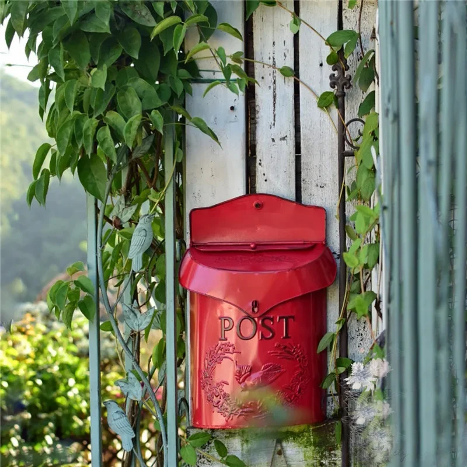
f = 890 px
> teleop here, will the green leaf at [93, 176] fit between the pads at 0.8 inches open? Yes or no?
No.
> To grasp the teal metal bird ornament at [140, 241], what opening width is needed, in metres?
Around 0.032 metres.
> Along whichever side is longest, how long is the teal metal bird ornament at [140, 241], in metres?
Around 0.097 metres.
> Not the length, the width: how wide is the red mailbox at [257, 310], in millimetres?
Around 222 millimetres.
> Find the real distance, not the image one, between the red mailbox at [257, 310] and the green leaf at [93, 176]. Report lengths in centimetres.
Around 35.3 centimetres.
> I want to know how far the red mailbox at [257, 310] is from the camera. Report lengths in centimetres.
Around 143.6 centimetres.
